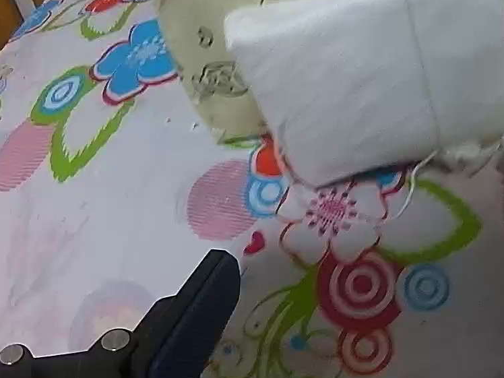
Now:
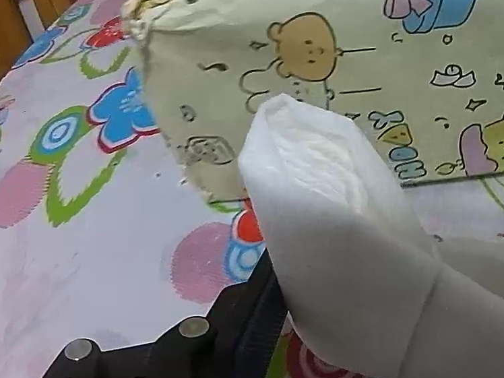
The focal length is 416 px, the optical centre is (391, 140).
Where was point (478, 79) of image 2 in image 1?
hidden
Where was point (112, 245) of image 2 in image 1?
[122, 193]
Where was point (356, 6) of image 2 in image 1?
out of view
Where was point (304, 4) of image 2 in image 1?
out of view
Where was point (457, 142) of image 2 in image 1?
hidden
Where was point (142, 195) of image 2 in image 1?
[153, 141]
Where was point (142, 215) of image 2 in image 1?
[154, 161]
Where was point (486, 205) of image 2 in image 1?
out of view
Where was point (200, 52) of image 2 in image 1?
out of view
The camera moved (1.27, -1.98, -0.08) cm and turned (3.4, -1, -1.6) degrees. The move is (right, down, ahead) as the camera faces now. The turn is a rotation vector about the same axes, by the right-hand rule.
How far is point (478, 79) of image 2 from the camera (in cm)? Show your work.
In image 1: hidden, so can't triangulate
Depth ~ 14.0 cm
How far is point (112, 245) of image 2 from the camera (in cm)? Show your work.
In image 1: (122, 193)
Lens distortion: too large to triangulate
Depth ~ 15.9 cm
